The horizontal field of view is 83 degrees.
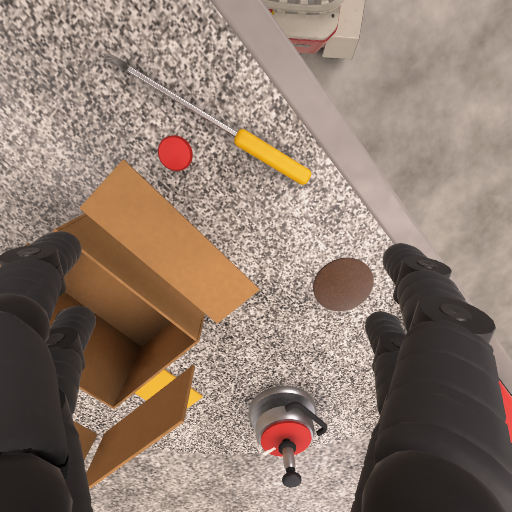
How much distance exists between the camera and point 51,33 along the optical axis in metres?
0.261

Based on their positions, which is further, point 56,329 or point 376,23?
point 376,23

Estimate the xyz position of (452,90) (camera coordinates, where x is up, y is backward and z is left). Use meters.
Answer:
(0.645, -1.117, -0.766)

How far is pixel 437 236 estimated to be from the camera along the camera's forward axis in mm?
1363

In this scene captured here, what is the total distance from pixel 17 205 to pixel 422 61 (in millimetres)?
1346

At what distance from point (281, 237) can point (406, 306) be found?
0.263 m

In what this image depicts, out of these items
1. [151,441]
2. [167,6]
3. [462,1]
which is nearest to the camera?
[151,441]

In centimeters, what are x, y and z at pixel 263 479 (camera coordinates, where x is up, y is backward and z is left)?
(-42.5, -54.5, -1.4)

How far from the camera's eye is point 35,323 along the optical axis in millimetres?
72

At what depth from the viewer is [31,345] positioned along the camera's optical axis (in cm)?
6.0

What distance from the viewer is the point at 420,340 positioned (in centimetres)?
6.7

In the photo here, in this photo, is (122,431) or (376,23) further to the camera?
(376,23)

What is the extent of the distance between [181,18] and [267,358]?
1.353ft

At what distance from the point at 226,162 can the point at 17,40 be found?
0.215 meters

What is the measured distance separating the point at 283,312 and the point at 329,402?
0.196 meters

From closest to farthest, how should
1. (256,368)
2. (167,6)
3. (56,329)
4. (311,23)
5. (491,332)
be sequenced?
(491,332), (56,329), (167,6), (256,368), (311,23)

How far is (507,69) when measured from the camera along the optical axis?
1.096 m

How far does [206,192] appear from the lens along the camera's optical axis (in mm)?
324

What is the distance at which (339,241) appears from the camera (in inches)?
13.99

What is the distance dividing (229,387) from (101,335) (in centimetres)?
20.4

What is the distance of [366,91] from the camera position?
3.627 ft

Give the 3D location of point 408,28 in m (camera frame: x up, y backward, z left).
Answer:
(0.818, -1.031, -0.549)

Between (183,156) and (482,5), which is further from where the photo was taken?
(482,5)
